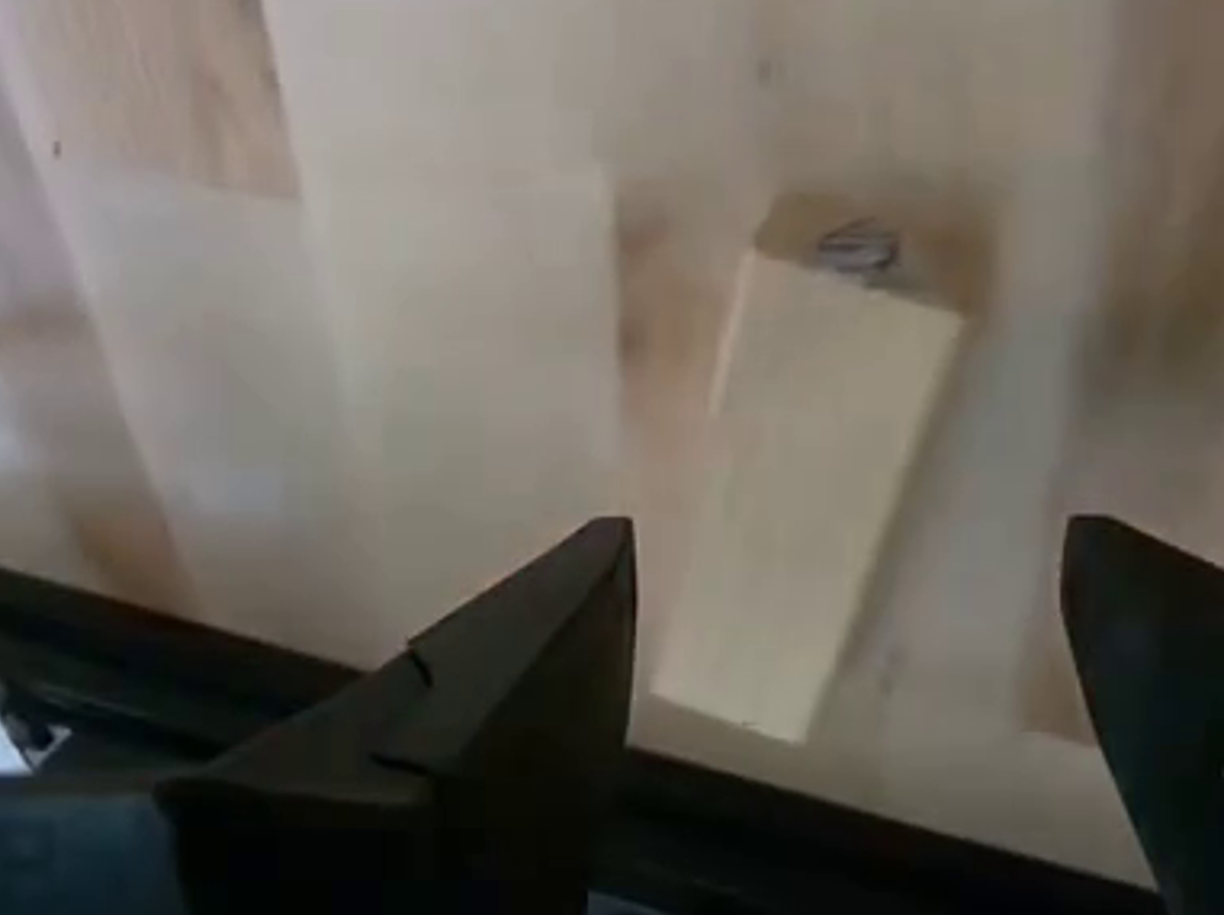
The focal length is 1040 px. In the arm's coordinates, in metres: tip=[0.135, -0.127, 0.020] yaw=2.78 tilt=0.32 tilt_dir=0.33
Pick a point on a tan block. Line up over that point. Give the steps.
Tan block: pixel (807, 496)
Going straight down, the gripper lands at: (871, 481)
Gap right in the image ≈ -0.007 m
Gap up in the image ≈ -0.003 m
Image right, in the arm's axes = (cos(yaw), sin(yaw)) = (cos(2.78), sin(2.78)) = (-0.935, 0.354)
Image up, in the arm's axes = (-sin(yaw), cos(yaw)) = (-0.354, -0.935)
Move = gap right × image right + gap up × image up = -0.007 × (-0.935, 0.354) + (-0.003) × (-0.354, -0.935) = (0.008, 0.000) m
New position = tip + move = (0.135, -0.127) + (0.008, 0.000) = (0.143, -0.127) m
Length of the move = √(0.008² + 0.000²) = 0.008 m
Lined up before moving (within 0.02 m)? 0.008 < 0.02, so yes
